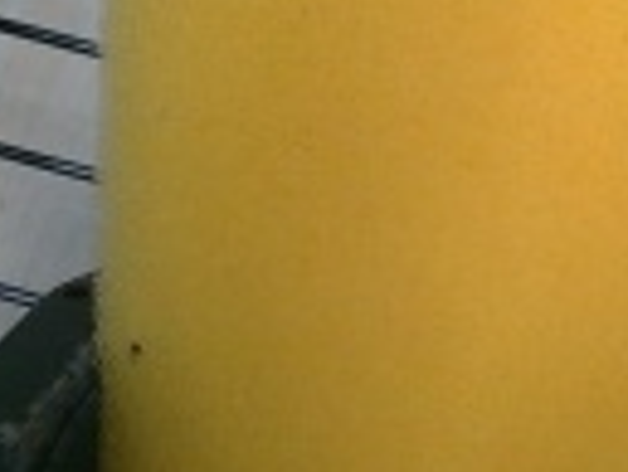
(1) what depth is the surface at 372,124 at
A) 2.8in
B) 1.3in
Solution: A
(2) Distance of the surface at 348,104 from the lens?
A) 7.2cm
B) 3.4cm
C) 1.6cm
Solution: A
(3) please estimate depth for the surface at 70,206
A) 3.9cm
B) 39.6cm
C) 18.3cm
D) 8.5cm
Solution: C
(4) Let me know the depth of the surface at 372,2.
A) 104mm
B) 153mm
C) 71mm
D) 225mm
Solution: C
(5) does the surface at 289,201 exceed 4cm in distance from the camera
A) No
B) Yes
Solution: B
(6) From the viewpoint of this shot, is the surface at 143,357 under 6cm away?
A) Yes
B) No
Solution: B
